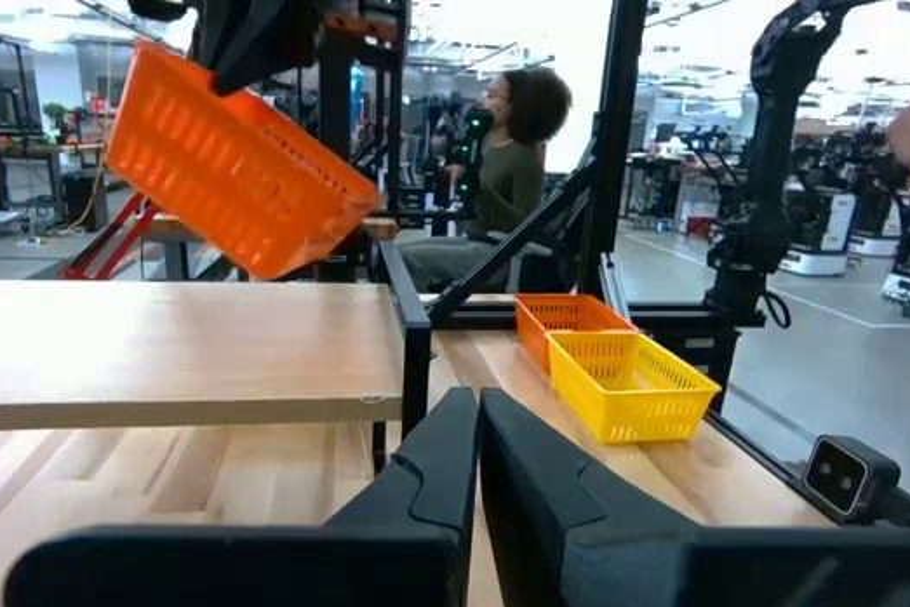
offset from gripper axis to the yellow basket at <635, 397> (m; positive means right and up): (+0.163, -0.175)
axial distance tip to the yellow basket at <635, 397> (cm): 33.7
